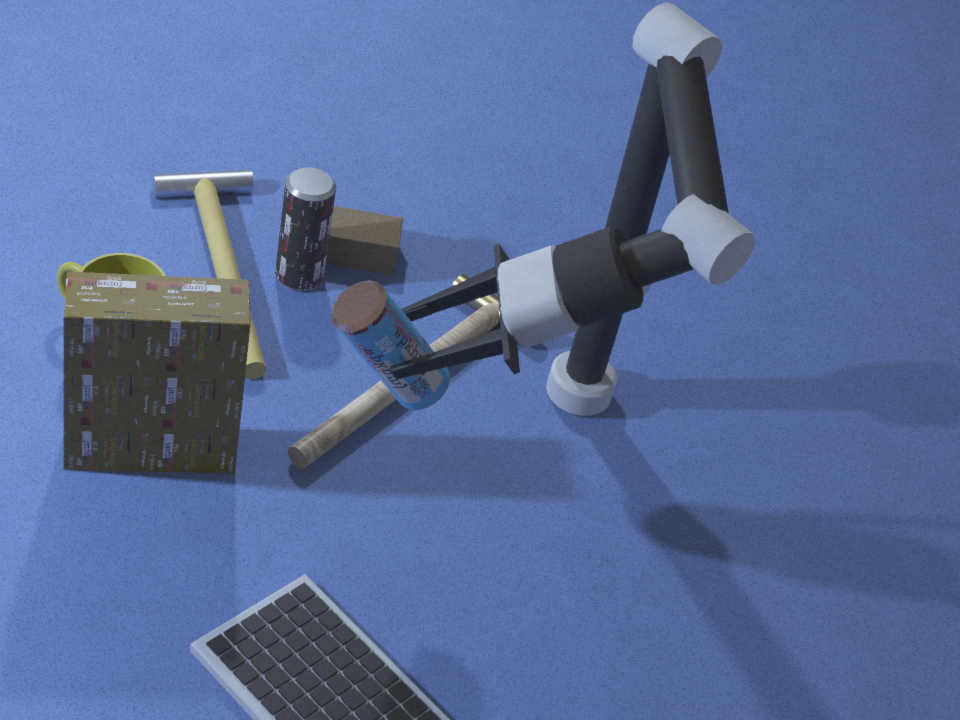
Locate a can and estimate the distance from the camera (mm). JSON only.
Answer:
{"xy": [387, 342], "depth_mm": 1471}

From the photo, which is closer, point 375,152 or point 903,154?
point 375,152

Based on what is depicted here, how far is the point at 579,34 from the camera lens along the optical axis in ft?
7.59

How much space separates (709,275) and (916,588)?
486 mm

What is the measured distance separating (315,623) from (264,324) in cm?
40.2

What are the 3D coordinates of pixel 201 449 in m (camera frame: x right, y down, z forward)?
(-0.264, 0.085, 1.632)

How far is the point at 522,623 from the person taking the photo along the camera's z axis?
62.67 inches

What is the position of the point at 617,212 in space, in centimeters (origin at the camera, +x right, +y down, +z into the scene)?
(13.0, -14.0, 163.0)

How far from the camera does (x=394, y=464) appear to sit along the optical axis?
67.15 inches

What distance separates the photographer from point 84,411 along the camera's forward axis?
5.175ft

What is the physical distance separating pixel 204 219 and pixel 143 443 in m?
0.36

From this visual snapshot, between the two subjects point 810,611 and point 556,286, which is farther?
point 810,611

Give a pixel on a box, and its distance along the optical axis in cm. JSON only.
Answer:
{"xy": [154, 372], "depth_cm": 155.2}

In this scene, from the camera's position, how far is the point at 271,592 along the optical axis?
156.9 centimetres

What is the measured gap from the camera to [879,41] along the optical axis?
2431 mm

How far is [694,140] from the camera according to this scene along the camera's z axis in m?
1.45

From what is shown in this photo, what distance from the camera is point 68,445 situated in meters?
1.61

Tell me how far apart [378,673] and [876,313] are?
2.653 ft

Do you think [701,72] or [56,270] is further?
[56,270]
